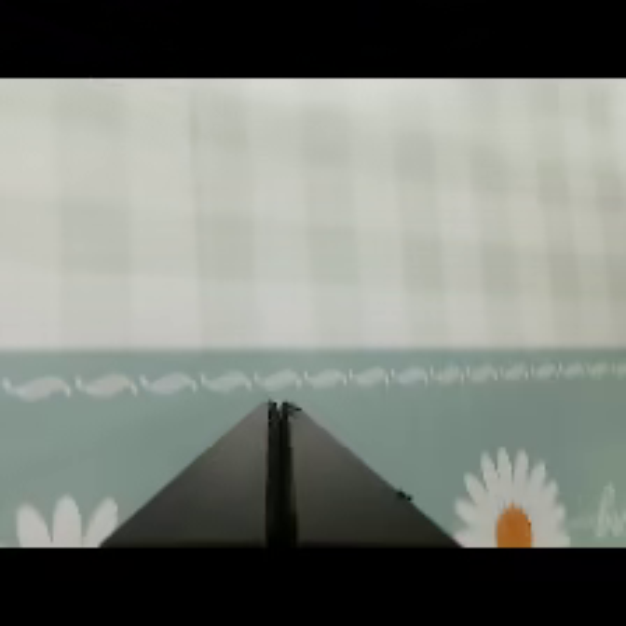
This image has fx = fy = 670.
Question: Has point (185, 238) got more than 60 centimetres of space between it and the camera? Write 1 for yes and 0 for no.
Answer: 0

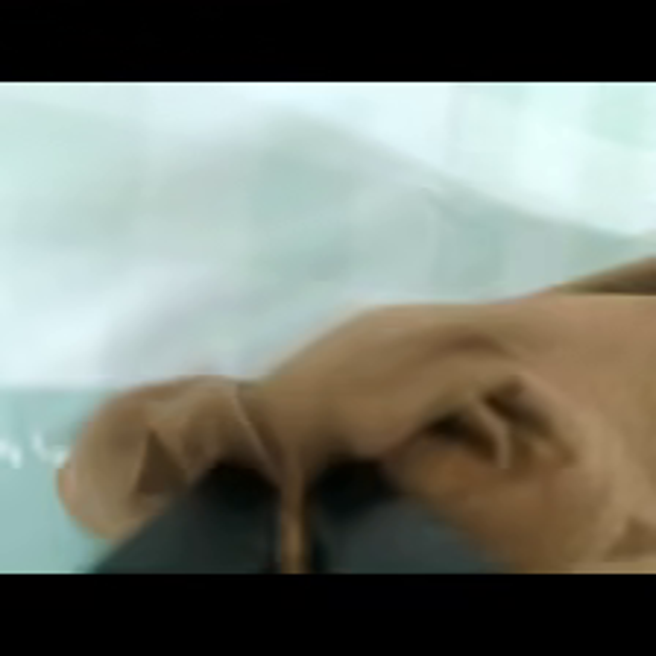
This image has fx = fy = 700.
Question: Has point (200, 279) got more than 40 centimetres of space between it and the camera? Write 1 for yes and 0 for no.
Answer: 0

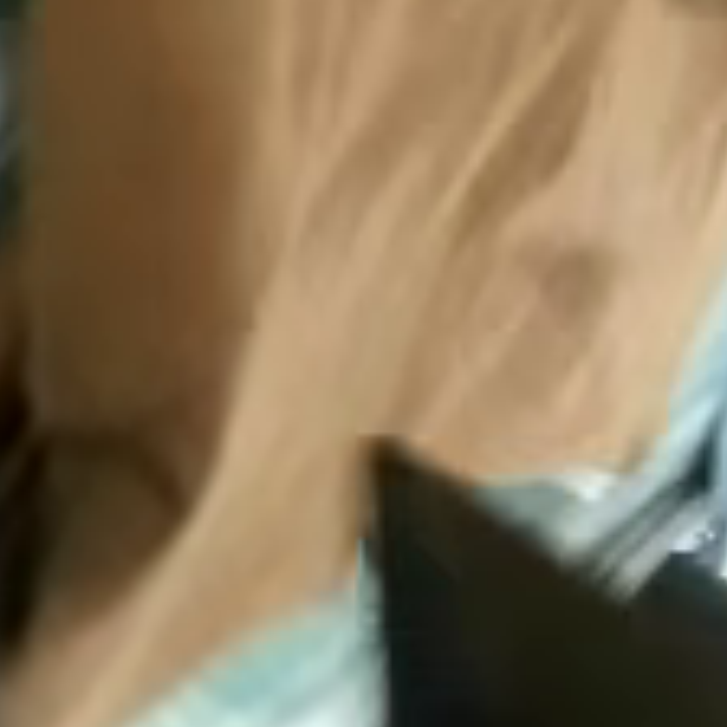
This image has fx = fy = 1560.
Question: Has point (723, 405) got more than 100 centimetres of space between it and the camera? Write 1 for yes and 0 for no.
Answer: 0

